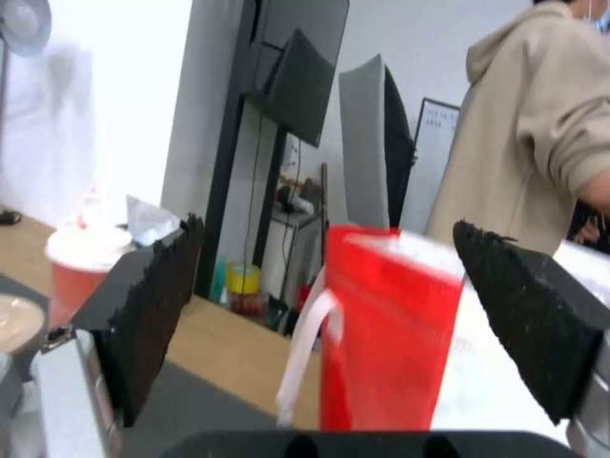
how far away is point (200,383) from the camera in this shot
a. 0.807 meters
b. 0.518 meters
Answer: b
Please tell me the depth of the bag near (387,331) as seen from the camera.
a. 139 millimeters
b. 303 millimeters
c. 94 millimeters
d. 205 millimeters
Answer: d
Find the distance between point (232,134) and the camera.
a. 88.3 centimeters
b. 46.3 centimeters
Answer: a
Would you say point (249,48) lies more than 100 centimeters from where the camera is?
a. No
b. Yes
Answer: a
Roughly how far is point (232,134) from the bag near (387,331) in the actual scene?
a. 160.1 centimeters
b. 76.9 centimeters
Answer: b
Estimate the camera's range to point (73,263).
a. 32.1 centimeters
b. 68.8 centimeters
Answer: a
